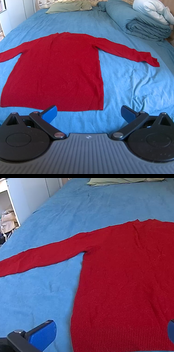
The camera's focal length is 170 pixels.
Q: Tell me the distance between the camera and the bed near (25, 297). (in inches)
A: ~18.0 inches
Q: Tell me the distance between the camera and the spot at pixel (101, 238). (in inches)
A: ~24.4 inches
Q: Tell me the distance between the camera and the red sweater near (151, 281). (in inches)
A: ~16.2 inches
Q: Tell me the distance between the camera and the spot at pixel (150, 319). (in inches)
A: ~12.9 inches
